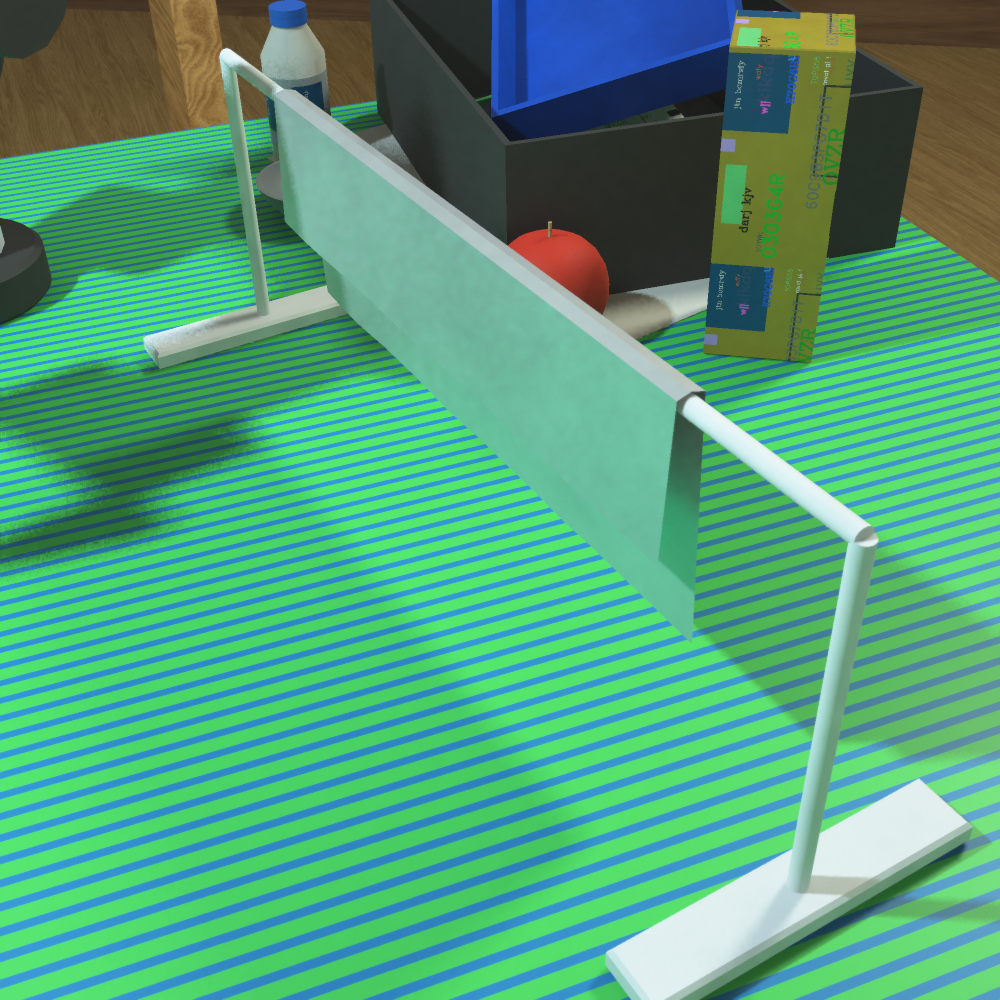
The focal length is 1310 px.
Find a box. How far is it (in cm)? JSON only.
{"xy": [777, 180], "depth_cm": 76.9}
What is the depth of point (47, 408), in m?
0.813
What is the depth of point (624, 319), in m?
0.886
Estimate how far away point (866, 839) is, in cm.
52.5
